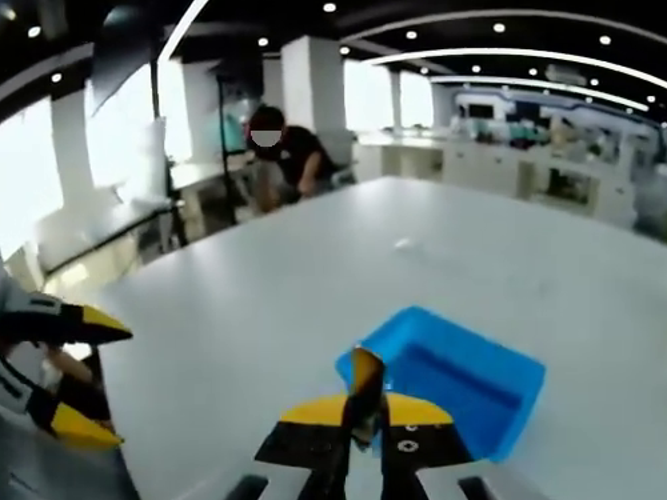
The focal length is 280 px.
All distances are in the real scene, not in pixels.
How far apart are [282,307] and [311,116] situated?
3.412m

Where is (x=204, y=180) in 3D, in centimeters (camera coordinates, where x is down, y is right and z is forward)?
(-48.7, -92.1, 182.2)

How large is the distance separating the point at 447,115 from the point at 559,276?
18.064 ft

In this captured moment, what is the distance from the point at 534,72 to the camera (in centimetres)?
338.6

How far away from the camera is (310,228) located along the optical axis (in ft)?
2.322

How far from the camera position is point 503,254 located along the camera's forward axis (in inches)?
19.70

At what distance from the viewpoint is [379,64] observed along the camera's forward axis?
14.479 feet

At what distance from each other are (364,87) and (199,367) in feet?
16.867

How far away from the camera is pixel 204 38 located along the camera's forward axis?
2546 mm

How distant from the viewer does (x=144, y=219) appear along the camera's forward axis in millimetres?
614

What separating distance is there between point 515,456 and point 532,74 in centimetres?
581.8

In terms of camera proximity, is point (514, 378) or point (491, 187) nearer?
point (514, 378)

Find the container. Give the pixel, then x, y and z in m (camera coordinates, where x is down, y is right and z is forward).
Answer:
[466, 392], at (0.150, 0.135, 0.245)

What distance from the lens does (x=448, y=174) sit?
2.456 meters

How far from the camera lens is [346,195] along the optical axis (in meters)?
0.971

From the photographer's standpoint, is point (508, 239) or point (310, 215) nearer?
point (508, 239)

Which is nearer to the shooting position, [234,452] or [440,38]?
[234,452]

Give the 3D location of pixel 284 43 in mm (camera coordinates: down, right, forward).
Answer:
(-2812, -749, 3079)
